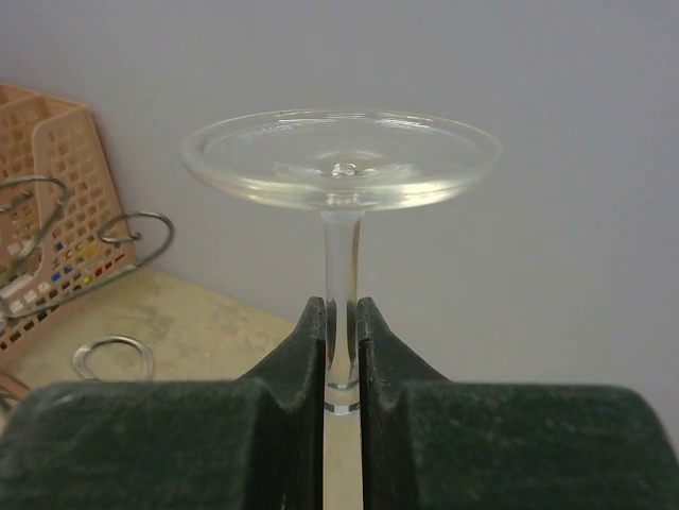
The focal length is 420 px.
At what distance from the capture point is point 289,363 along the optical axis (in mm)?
86

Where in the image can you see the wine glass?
[342, 159]

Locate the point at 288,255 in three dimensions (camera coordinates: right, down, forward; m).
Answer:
(-0.083, -0.007, 0.590)

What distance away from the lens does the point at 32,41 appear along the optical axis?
541 mm

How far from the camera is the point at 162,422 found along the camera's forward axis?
33 millimetres

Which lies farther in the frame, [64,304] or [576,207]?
[64,304]

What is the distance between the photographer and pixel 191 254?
26.55 inches

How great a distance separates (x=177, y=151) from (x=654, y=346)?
623mm

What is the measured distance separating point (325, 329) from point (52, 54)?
643 millimetres

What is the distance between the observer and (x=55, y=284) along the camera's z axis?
0.597 meters

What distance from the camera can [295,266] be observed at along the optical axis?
59.7 centimetres

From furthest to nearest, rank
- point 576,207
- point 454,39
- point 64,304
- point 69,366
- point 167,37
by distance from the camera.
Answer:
point 64,304
point 69,366
point 167,37
point 576,207
point 454,39

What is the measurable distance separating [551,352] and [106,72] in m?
0.661

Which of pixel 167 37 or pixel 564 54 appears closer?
pixel 564 54

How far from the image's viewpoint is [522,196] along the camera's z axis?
1.352 feet

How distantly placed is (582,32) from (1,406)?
2.383 feet

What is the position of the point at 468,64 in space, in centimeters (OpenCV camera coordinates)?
(10.7, -17.2, 36.2)

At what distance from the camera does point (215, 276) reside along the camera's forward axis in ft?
2.238
